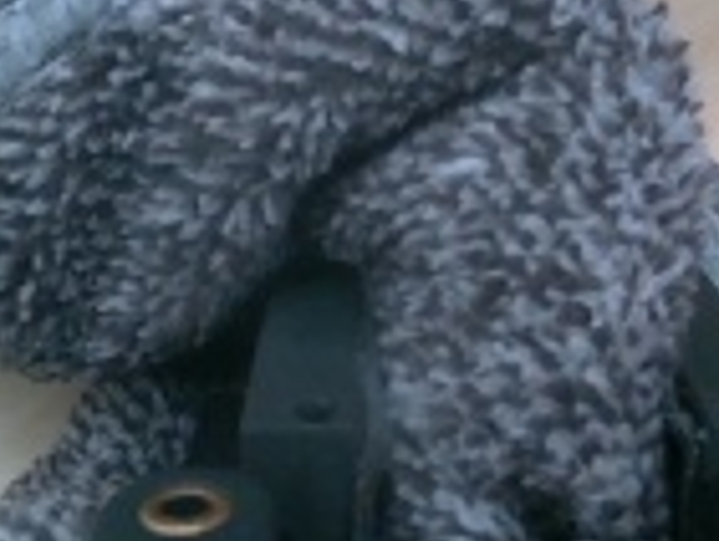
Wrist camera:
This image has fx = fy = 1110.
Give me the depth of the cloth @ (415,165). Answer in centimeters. Around 7.9 centimeters
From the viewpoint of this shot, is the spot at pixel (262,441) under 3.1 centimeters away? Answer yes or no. No
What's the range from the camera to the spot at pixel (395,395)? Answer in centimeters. Around 7.7 centimeters
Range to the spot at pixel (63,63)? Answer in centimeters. Around 7.0 centimeters
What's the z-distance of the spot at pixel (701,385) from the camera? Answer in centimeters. Around 7.4 centimeters
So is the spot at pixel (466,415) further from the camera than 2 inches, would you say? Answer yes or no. Yes
